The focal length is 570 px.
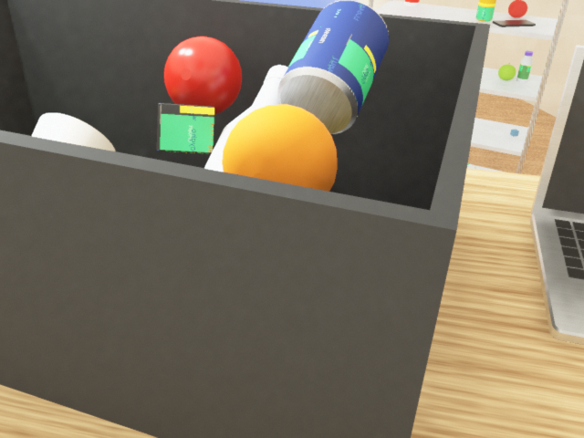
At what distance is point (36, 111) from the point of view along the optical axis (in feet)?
2.633

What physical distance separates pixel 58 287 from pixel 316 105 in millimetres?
261

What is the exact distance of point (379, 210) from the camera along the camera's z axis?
0.265 metres

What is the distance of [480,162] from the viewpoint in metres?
2.797

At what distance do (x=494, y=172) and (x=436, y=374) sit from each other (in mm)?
397

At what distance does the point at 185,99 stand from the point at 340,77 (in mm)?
187

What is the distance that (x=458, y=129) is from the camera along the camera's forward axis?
1.143ft

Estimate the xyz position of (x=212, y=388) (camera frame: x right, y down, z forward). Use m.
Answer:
(-0.051, 0.107, 0.363)

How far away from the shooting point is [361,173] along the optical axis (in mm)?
690

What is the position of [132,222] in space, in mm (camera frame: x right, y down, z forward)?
(-87, 2, 312)

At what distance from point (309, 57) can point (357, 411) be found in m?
0.292

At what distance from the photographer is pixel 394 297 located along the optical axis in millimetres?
281

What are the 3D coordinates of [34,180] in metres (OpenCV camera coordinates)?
(-0.146, -0.022, 0.320)

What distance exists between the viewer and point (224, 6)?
2.097ft

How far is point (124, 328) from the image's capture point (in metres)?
0.361

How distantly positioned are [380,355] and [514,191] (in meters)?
0.512

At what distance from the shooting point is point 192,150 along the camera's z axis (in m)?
0.487
